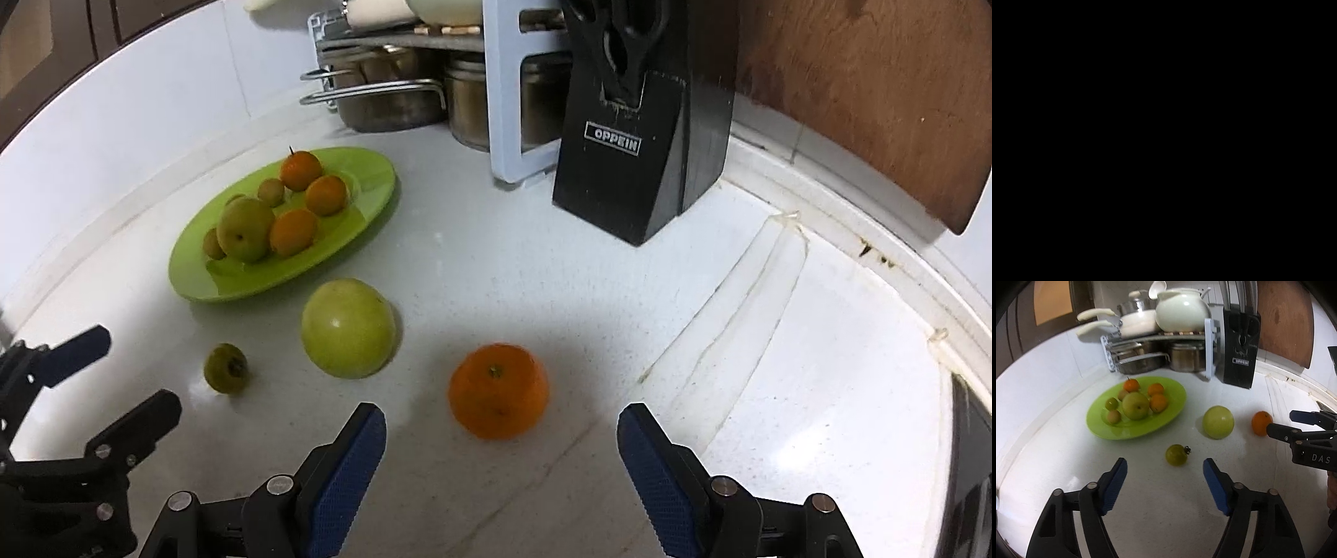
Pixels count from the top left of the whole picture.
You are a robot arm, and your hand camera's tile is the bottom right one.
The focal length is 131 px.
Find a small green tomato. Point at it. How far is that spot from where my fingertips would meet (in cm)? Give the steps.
Where the fingertips would meet: pixel (1164, 459), depth ≈ 13.1 cm
Small green tomato: pixel (1177, 454), depth ≈ 15.8 cm
Ahead = object depth - fingertip depth = 15.8 - 13.1 = 2.7 cm
Right of the fingertips ≈ 1.5 cm
Down from the fingertips ≈ 0.1 cm
Straight-line distance = sqrt(ahead^2 + right^2 + down^2) = sqrt(2.7^2 + 1.5^2 + 0.1^2) = 3.1 cm
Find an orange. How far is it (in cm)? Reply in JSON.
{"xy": [1261, 422], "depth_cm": 16.7}
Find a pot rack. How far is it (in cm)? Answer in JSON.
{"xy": [1157, 350], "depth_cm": 39.5}
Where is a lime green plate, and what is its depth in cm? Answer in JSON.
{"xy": [1173, 400], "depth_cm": 26.0}
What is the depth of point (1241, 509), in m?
0.05
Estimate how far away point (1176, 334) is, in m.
0.28
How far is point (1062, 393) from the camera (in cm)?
34.5
